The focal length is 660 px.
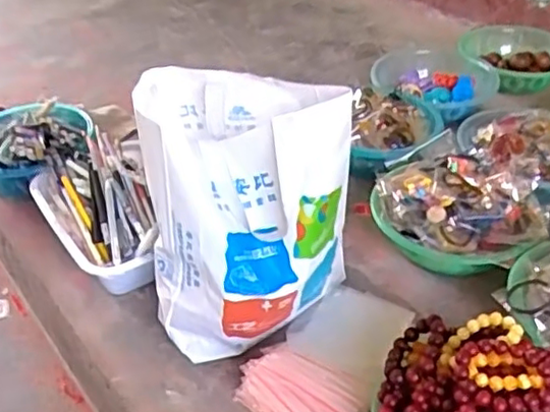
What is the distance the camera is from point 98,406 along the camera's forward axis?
1.003 meters

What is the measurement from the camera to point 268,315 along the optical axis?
2.569 feet

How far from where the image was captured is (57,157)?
3.535 ft

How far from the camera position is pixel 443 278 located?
0.941m

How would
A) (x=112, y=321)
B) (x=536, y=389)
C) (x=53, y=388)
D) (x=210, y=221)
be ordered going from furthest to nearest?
(x=53, y=388) → (x=112, y=321) → (x=210, y=221) → (x=536, y=389)

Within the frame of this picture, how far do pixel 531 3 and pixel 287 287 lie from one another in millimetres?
1061

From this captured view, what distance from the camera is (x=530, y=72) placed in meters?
1.324

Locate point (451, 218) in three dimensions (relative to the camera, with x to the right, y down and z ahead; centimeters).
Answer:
(24.3, 1.7, 90.0)

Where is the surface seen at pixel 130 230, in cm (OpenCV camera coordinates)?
(-20.3, 3.4, 92.2)

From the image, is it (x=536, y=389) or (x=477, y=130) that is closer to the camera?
(x=536, y=389)

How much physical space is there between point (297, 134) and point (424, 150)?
1.202 ft

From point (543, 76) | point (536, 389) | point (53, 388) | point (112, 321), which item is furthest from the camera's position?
point (543, 76)

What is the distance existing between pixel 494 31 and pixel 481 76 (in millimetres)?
259

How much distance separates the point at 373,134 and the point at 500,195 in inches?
10.05

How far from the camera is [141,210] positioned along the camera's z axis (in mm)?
957

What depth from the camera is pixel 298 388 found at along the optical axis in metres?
0.722

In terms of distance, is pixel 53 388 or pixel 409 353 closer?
pixel 409 353

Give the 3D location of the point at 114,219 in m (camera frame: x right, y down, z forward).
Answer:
(-0.231, 0.019, 0.945)

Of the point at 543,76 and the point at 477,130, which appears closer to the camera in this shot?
the point at 477,130

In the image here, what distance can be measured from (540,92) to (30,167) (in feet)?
3.363

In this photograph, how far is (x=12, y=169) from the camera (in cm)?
109.9

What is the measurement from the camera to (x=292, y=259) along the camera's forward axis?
753mm

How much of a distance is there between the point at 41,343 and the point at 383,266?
611 mm
